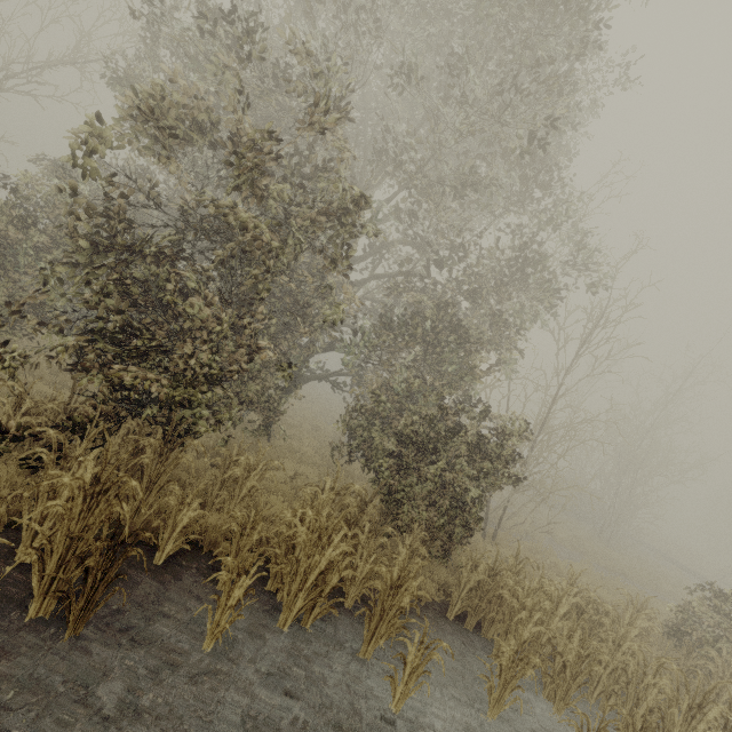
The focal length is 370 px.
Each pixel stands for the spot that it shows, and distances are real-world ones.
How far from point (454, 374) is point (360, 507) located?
442 centimetres

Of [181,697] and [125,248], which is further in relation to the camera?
[125,248]

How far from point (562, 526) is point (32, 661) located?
1021 inches

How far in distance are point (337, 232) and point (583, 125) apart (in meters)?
13.4

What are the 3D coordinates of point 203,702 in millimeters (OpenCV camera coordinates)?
(-1725, 3564, 3873)

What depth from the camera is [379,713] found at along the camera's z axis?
4.71 meters

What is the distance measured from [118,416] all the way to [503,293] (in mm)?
9721

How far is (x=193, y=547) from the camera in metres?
6.14

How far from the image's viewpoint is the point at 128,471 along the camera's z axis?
6.00 metres

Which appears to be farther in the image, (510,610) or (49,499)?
(510,610)

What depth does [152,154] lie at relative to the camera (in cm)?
622

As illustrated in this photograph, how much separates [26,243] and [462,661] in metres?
12.8

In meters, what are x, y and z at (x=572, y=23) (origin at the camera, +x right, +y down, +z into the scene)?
(4.08, -6.77, 7.24)

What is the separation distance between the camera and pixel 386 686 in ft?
16.9

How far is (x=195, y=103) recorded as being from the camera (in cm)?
552

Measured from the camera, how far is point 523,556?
13.1 m

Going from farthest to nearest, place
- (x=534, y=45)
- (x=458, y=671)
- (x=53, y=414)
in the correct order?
1. (x=534, y=45)
2. (x=458, y=671)
3. (x=53, y=414)

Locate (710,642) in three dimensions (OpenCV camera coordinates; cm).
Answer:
(869, 696, 923)

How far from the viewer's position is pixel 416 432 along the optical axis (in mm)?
7770

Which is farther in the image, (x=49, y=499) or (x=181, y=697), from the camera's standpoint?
(x=49, y=499)

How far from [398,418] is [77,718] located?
7497 mm

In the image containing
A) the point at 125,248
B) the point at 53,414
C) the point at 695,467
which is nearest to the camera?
the point at 125,248

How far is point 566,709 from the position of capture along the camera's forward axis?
21.1ft
